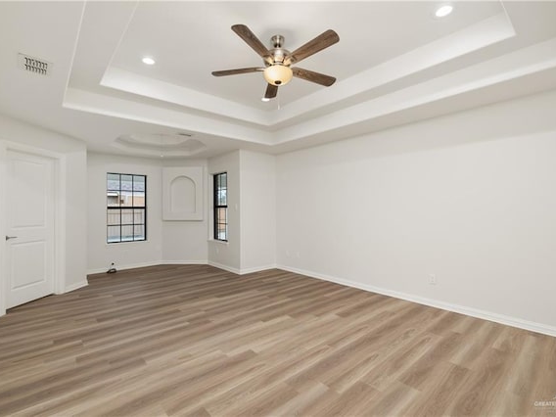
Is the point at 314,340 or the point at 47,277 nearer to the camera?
the point at 314,340

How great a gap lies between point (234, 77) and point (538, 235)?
384 cm

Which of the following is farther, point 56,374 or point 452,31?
point 452,31

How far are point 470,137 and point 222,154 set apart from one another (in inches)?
176

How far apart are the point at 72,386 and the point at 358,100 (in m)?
4.15

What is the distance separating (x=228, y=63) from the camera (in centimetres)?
326

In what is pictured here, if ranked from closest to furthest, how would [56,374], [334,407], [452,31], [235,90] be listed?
[334,407], [56,374], [452,31], [235,90]

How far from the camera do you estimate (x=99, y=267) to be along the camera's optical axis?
6.00 meters

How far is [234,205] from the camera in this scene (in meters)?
5.95

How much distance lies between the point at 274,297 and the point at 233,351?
5.42 ft

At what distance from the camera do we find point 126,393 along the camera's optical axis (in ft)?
6.72

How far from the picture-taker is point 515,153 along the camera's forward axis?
10.5ft

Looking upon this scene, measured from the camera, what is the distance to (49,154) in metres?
4.27

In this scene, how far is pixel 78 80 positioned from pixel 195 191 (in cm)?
387

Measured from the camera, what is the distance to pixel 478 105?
3396 mm

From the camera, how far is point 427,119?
3.92m

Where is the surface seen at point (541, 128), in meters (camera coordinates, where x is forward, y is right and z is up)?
(3.05, 2.75, 0.83)

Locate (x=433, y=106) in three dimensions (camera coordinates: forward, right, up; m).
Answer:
(3.43, 1.82, 1.20)

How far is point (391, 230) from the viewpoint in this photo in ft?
14.2

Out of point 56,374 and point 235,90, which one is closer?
point 56,374

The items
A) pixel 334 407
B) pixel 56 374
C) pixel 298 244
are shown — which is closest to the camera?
pixel 334 407

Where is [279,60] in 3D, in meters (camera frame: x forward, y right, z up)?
(2.61, 0.01, 1.33)

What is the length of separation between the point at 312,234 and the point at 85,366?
3938 millimetres
